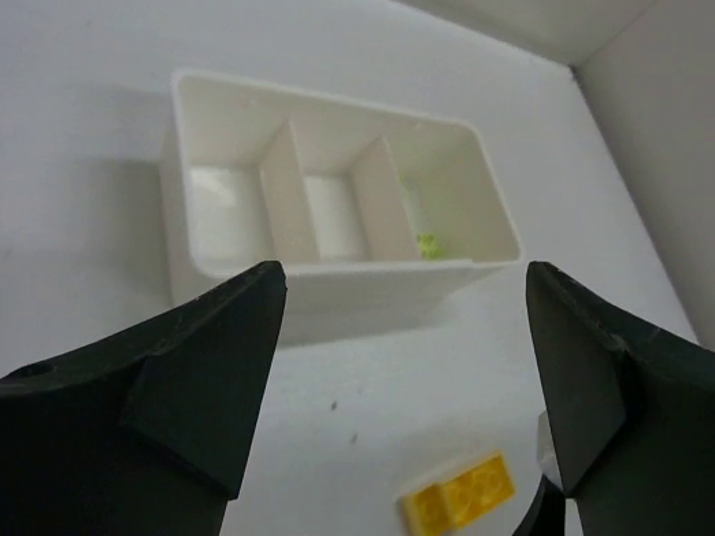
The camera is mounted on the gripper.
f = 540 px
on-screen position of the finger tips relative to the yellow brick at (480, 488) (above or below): Above.
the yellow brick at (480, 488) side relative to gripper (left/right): Right.
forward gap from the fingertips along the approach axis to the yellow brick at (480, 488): 6 mm.
